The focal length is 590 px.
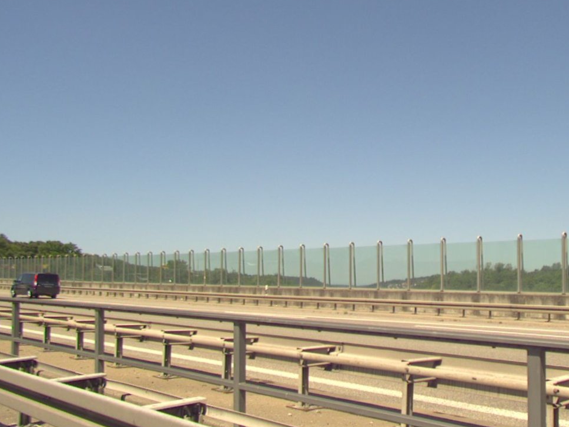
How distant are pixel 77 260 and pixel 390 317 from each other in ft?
132

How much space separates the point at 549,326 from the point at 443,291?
658 cm

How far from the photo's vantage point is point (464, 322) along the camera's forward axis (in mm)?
23816

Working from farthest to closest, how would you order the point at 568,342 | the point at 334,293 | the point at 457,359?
the point at 334,293 > the point at 568,342 > the point at 457,359

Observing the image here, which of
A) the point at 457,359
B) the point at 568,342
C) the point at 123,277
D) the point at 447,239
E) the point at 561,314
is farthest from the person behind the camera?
the point at 123,277

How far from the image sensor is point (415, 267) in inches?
1125

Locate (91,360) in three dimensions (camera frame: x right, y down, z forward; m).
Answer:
(-3.08, 2.32, 9.89)

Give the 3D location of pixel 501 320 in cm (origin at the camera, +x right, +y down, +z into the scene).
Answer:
(912, 438, 2354)

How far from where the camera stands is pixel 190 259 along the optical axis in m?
43.6

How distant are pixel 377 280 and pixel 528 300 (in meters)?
8.56

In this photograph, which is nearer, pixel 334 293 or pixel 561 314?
pixel 561 314

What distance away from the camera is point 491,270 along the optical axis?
83.3 feet

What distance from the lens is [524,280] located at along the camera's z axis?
78.1 feet

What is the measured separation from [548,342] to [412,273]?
13377mm

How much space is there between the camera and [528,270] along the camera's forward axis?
23.9m

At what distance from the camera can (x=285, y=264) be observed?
118ft

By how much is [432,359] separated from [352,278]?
20.4 m

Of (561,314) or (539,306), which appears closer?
(561,314)

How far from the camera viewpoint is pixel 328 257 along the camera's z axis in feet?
108

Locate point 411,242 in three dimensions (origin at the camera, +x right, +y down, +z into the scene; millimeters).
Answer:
(6332, 1354, 28578)

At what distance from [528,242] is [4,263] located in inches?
2602

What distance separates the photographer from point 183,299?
43702mm

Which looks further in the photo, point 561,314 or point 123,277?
point 123,277
